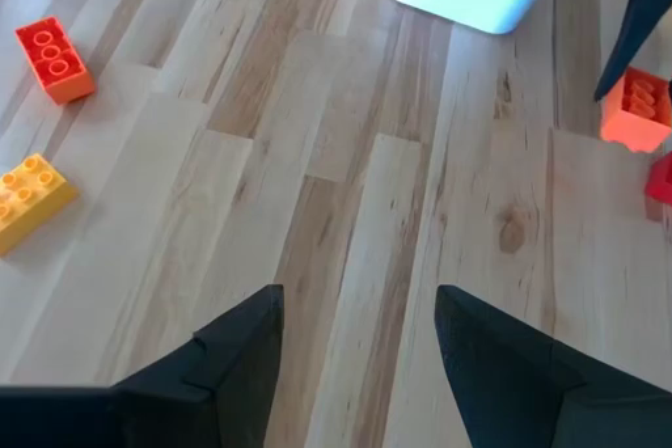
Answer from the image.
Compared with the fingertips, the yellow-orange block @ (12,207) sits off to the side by 21.3 centimeters to the left.
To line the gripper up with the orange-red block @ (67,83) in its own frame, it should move 20.1 centimeters to the left and 5.4 centimeters up.
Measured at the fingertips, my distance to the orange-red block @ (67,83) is 30.9 centimeters.
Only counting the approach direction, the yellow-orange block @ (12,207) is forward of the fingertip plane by 16.1 centimeters.
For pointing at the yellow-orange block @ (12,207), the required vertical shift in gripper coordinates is down.
